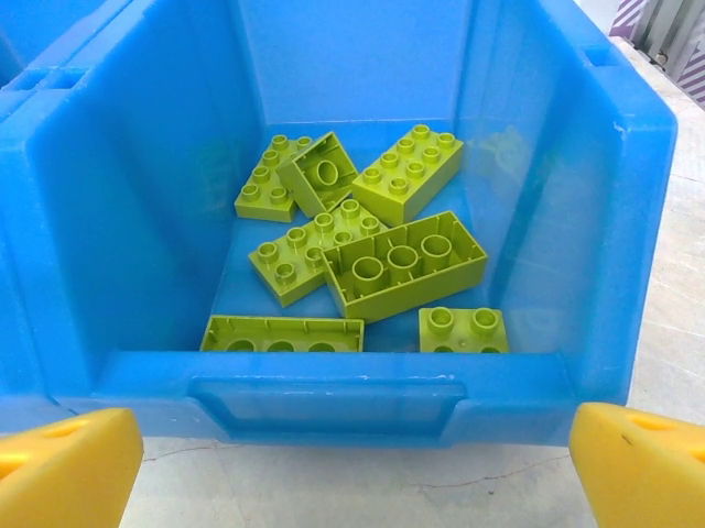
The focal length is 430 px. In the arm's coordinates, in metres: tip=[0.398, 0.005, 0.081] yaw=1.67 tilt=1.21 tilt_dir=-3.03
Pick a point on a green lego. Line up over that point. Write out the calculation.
Green lego: at (386, 274)
Going straight down, the gripper lands at: (363, 513)
Gap right in the picture ~ 0.012 m
Gap up in the picture ~ 0.083 m
Picture right, in the arm's axes = (cos(yaw), sin(yaw)) = (cos(1.67), sin(1.67)) = (-0.099, 0.995)
Picture up, in the arm's axes = (-sin(yaw), cos(yaw)) = (-0.995, -0.099)
Move = gap right * picture right + gap up * picture up = 0.012 * (-0.099, 0.995) + 0.083 * (-0.995, -0.099) = (-0.084, 0.004) m
Goal = tip + move = (0.398, 0.005) + (-0.084, 0.004) = (0.314, 0.009) m
Distance to move = sqrt((-0.084)**2 + 0.004**2) = 0.084 m
Lined up before the move (within 0.02 m)? 0.084 >= 0.02, so no
